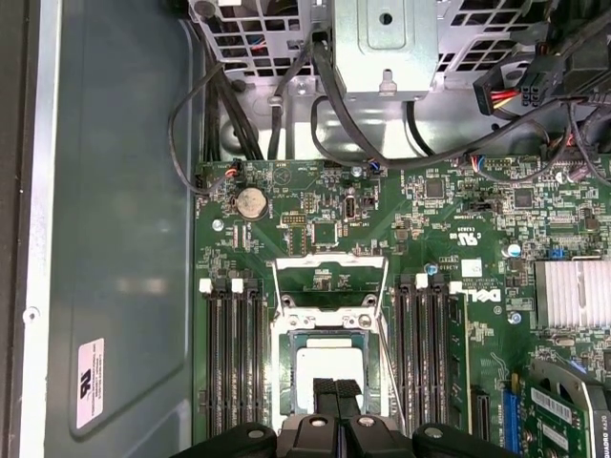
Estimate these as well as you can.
what depth is the surface at (335, 278) at
I need it in centimeters. No need to be exact. Tell me briefly.
=> Maybe 25 cm.
what depth is the surface at (362, 330) at
I need it in centimeters. No need to be exact. Tell me briefly.
=> Maybe 24 cm.
what depth is the surface at (142, 418) at
I need it in centimeters. No need to be exact. Tell me briefly.
=> Maybe 19 cm.
what depth is the surface at (82, 21) at
I need it in centimeters. No need to be exact. Tell me briefly.
=> Maybe 14 cm.
what depth is the surface at (31, 54) at
I need it in centimeters. No need to be exact. Tell me briefly.
=> Maybe 11 cm.
what depth is the surface at (235, 278) at
I need it in centimeters. No need to be exact. Tell me briefly.
=> Maybe 25 cm.
